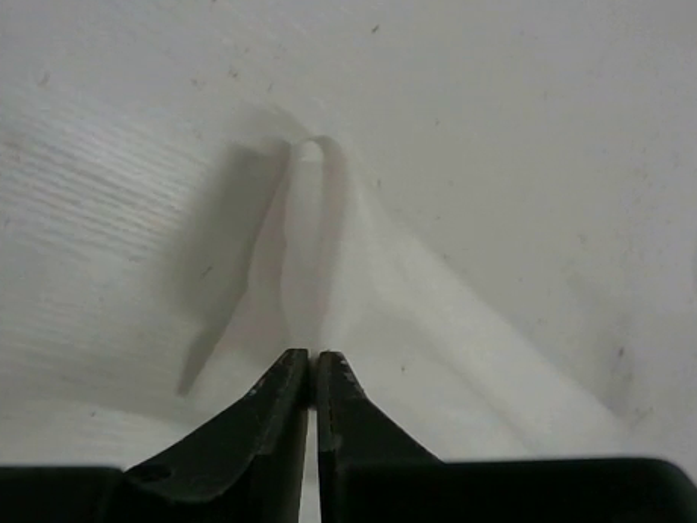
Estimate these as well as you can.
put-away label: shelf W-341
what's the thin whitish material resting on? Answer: a pale, speckled surface
In the actual world, point (235, 47) is how far from point (650, 402)? I need it in m. Tell me briefly. Answer: About 0.476 m, straight-line.
Distance from point (640, 370) to the spot at (311, 229)? I need it in m. Tell me briefly. Answer: Looks like 0.383 m.
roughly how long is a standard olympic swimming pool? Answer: it's 50 meters long.
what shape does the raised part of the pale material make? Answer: it rises to a narrow peak, kind of like a tent.
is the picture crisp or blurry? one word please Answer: blurry
What's the distance between point (121, 272) and point (409, 97)? I need it in m. Tell me briefly. Answer: I'd say 0.154 m.
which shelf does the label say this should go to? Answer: shelf W-341
